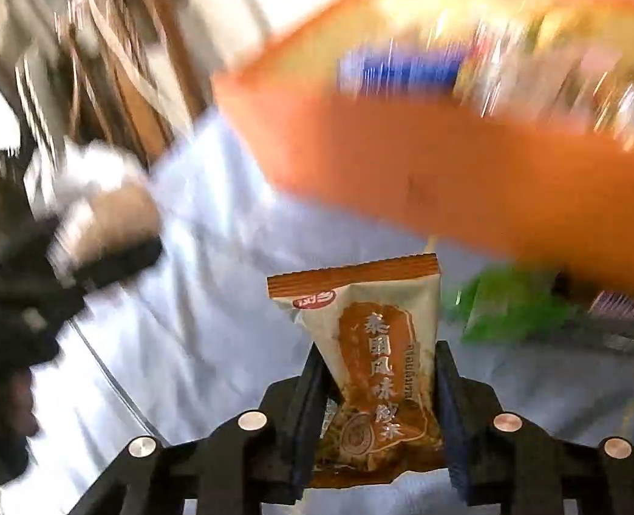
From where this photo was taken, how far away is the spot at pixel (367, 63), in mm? 231 millimeters
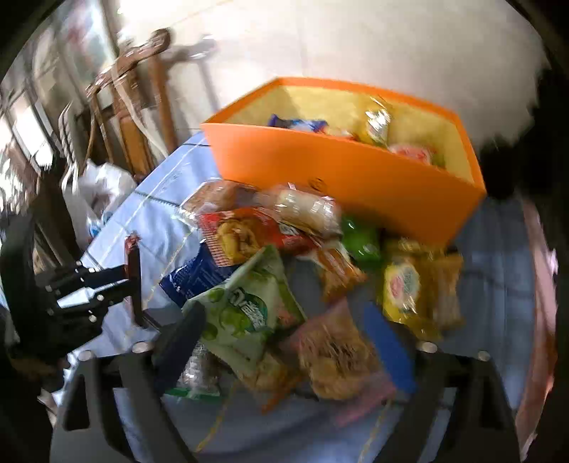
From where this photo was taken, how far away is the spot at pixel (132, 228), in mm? 319 millimeters
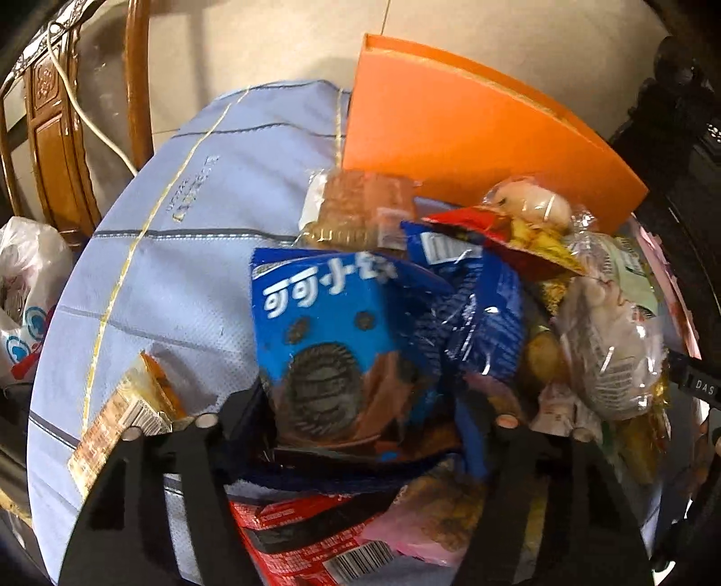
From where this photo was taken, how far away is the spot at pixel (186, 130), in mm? 255 millimeters
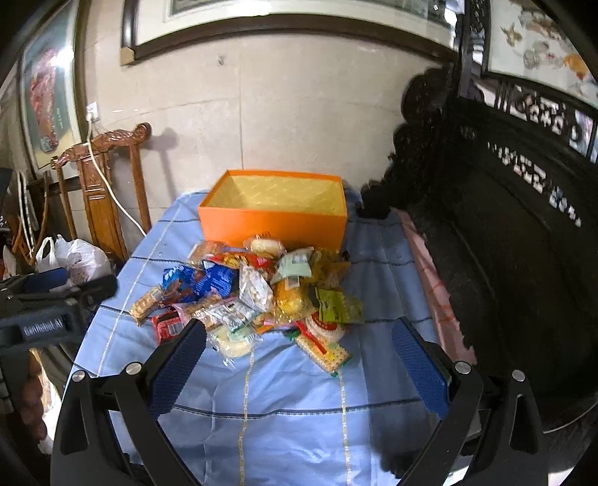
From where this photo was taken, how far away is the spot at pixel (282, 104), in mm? 558 millimeters
